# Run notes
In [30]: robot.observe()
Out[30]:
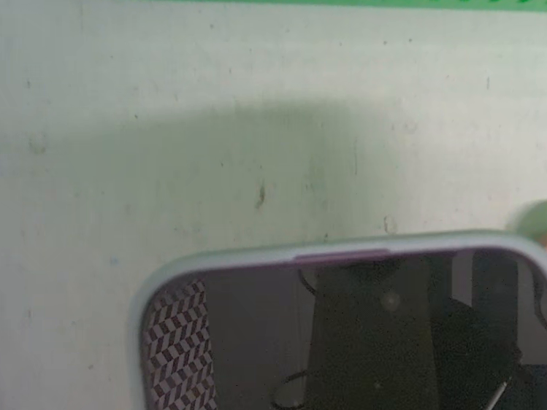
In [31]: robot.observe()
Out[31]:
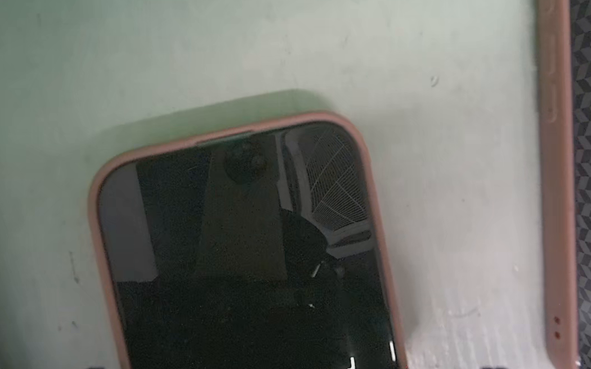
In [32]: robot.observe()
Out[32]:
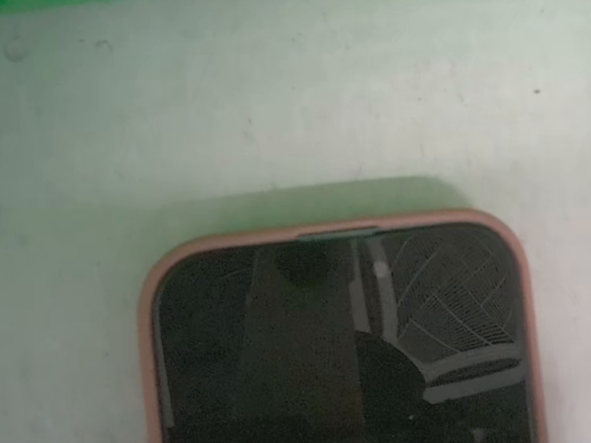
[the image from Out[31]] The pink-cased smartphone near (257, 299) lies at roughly 11 centimetres from the camera.
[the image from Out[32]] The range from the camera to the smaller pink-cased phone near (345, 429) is 10 centimetres.
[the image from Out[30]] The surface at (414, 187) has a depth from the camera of 13 centimetres.
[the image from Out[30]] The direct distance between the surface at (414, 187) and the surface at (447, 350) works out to 6 centimetres.
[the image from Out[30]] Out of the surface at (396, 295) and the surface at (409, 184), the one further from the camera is the surface at (409, 184).
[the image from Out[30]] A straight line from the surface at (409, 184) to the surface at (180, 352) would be 8 centimetres long.
